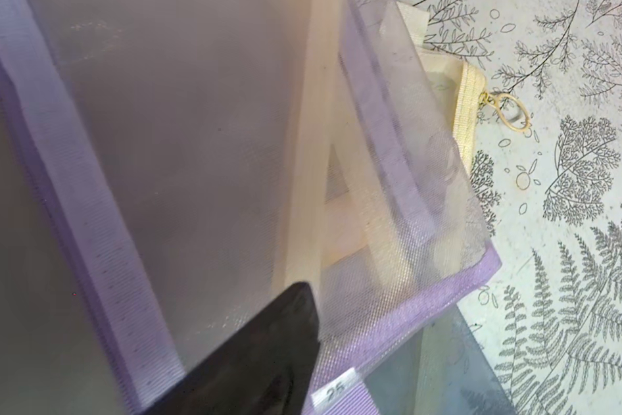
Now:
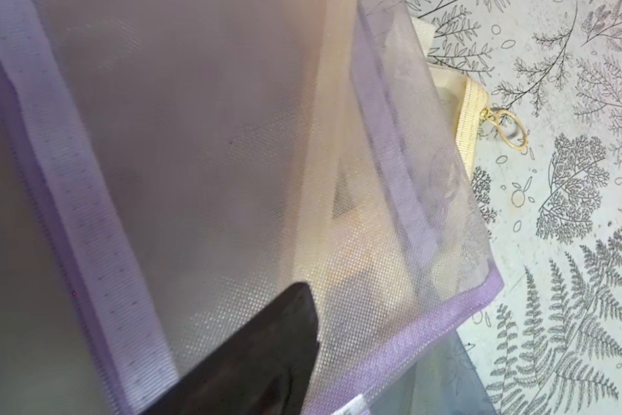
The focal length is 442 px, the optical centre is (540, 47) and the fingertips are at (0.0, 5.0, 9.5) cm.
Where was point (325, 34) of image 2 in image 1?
[311, 26]
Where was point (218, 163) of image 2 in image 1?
[212, 153]
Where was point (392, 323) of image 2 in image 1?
[388, 301]
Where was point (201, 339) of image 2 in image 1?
[204, 332]
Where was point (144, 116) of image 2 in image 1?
[138, 109]
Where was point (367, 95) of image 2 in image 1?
[359, 84]
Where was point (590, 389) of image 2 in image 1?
[606, 371]
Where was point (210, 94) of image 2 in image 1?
[201, 87]
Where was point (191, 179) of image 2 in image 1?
[186, 169]
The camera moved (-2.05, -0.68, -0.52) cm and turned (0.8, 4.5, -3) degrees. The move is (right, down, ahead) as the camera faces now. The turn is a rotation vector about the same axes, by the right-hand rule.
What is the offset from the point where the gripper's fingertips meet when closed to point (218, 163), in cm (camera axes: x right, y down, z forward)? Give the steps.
Same point in image 1: (212, 153)
Lens distortion: small
Without the rotation = (212, 153) rotated by (-0.8, -4.5, 3) degrees = (148, 147)
Parallax in x = 148 - 218 = -70 px
Pixels from centre = 148 - 540 = -392 px
Depth = (focal length * move right - pixels from centre * move ahead) / parallax = (442 * (-2.05) - (-392) * (-0.52)) / (-70) = (-906.1 - 203.84) / (-70) = -1109.94 / (-70) = 15.9 cm
Right of the camera: about -11.6 cm
Down from the camera: about 3.9 cm
Offset = (right, down, depth) - fingertips = (-11.6, 3.9, 15.9) - (0.0, 5.0, 9.5) = (-11.6, -1.1, 6.4) cm
Would the fingertips close on that exact spot? no
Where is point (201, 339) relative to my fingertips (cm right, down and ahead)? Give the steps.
Same point in image 1: (204, 332)
Lens distortion: small
Without the rotation = (204, 332) rotated by (-0.8, -4.5, 3) degrees = (126, 340)
Parallax in x = 126 - 201 = -75 px
Pixels from centre = 126 - 540 = -414 px
Depth = (focal length * move right - pixels from centre * move ahead) / parallax = (442 * (-2.05) - (-414) * (-0.52)) / (-75) = (-906.1 - 215.28) / (-75) = -1121.38 / (-75) = 15.0 cm
Right of the camera: about -11.5 cm
Down from the camera: about 9.3 cm
Offset = (right, down, depth) - fingertips = (-11.5, 9.3, 15.0) - (0.0, 5.0, 9.5) = (-11.5, 4.3, 5.5) cm
Would the fingertips close on that exact spot? no
